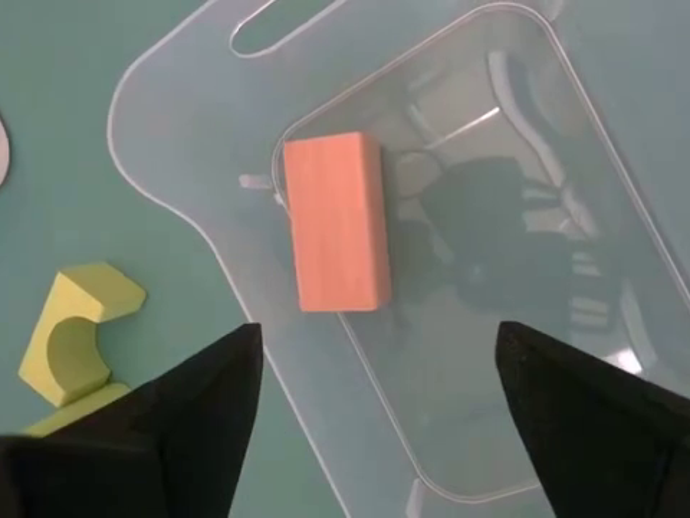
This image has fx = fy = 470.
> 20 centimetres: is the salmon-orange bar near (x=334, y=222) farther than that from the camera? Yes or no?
no
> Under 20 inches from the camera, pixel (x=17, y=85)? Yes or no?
yes
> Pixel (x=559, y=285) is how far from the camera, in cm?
17.7 centimetres
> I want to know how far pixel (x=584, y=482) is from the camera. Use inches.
3.0 inches
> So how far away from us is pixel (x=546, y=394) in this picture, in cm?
8.5 centimetres
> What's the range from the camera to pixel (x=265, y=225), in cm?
20.7 centimetres
